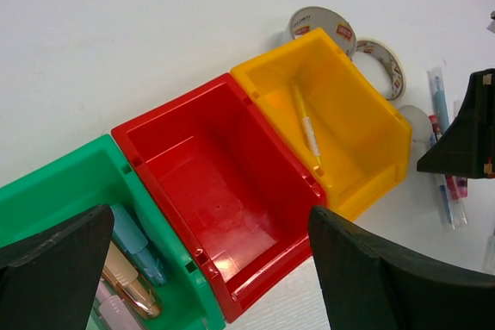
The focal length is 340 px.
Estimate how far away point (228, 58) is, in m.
0.404
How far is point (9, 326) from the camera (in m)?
0.079
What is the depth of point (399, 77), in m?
0.428
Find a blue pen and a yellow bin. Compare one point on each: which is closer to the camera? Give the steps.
Blue pen: pixel (128, 237), depth ≈ 29.9 cm
Yellow bin: pixel (361, 133), depth ≈ 35.2 cm
Depths: 29.9 < 35.2
Answer: blue pen
